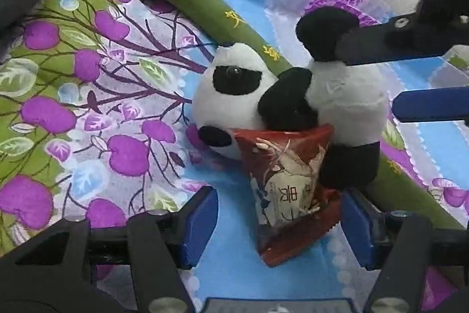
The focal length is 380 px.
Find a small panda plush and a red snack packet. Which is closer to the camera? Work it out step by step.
Small panda plush: at (235, 81), depth ≈ 18.9 cm
Red snack packet: at (296, 210), depth ≈ 16.5 cm
Comparison: 16.5 < 18.9
Closer to the camera: red snack packet
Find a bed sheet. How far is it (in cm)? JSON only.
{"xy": [69, 120], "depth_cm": 15.7}
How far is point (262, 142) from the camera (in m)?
0.169
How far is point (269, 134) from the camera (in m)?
0.174
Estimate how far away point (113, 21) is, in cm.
22.2
